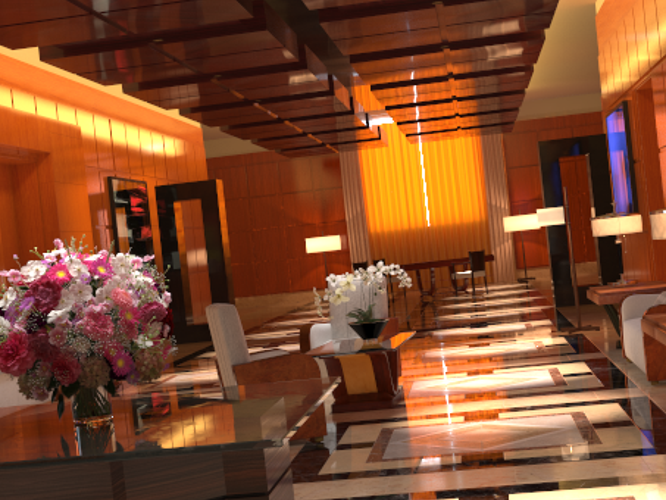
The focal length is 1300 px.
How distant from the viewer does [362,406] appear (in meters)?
9.89

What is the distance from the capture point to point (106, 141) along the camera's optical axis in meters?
18.4

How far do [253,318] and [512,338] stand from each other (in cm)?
1167

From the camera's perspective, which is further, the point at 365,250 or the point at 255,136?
the point at 365,250

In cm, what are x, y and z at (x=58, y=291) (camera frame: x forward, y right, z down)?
(433, -92, 14)

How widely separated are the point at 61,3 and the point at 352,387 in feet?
11.9

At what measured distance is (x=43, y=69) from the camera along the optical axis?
16.0 meters

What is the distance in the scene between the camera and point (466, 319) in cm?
1897

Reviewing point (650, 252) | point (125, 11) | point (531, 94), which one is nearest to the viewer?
point (125, 11)

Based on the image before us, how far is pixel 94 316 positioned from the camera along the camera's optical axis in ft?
14.2

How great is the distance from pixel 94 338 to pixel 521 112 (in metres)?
27.6

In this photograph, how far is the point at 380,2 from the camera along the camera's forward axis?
1162 centimetres

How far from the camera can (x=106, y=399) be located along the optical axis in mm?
4530

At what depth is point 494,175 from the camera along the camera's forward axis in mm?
30999

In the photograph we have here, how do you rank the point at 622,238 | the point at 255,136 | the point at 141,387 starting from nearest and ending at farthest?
1. the point at 141,387
2. the point at 622,238
3. the point at 255,136

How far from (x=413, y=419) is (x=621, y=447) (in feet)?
7.14

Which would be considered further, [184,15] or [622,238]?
[622,238]

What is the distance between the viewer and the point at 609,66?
16671mm

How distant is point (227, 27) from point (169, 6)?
1690 mm

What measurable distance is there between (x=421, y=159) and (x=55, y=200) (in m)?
16.8

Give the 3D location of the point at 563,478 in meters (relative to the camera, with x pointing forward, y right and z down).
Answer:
(6.51, 1.14, 1.13)

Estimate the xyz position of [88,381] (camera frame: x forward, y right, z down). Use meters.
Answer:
(4.35, -0.82, 0.44)
